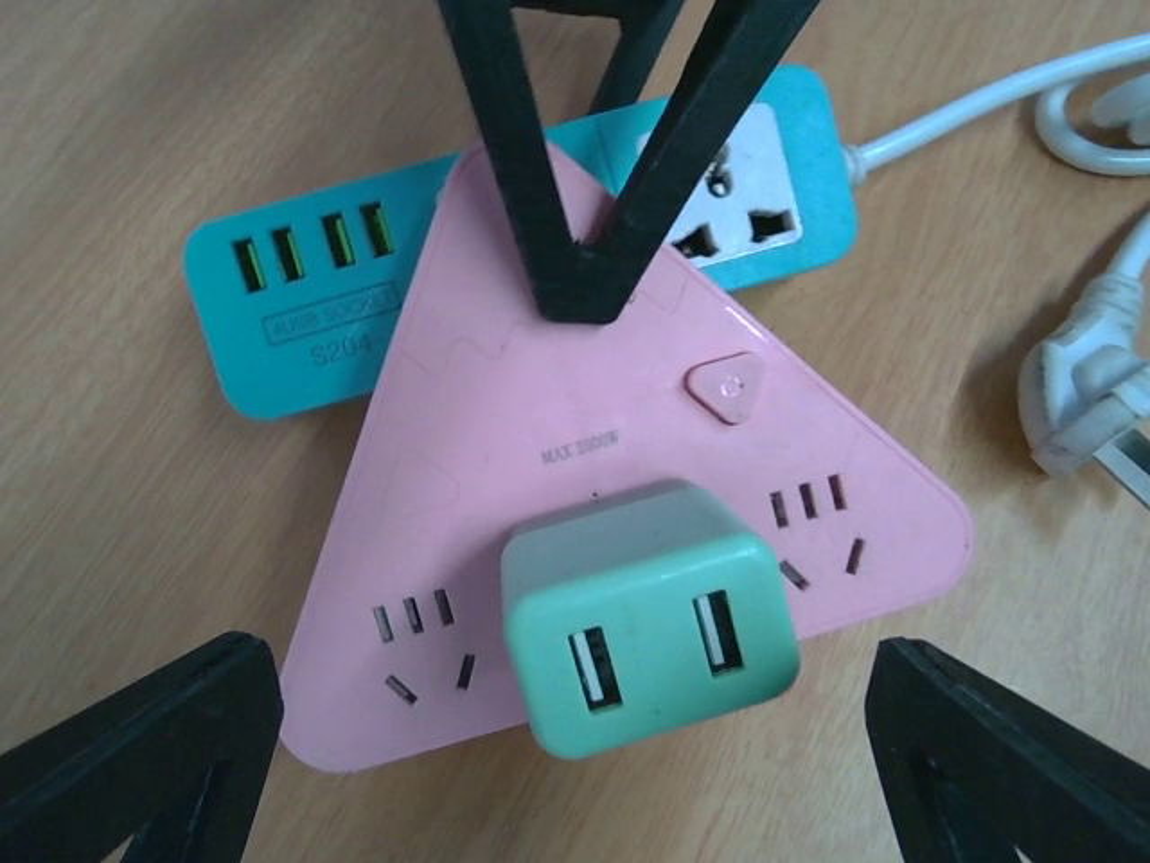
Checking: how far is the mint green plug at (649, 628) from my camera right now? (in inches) 3.8 inches
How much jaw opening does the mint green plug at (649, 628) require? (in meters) 0.039 meters
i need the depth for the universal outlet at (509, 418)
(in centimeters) 14.3 centimeters
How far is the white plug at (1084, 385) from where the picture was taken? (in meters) 0.160 meters
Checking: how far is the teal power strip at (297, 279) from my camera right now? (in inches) 6.7 inches
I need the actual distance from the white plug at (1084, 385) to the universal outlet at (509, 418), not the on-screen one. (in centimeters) 13.2 centimeters
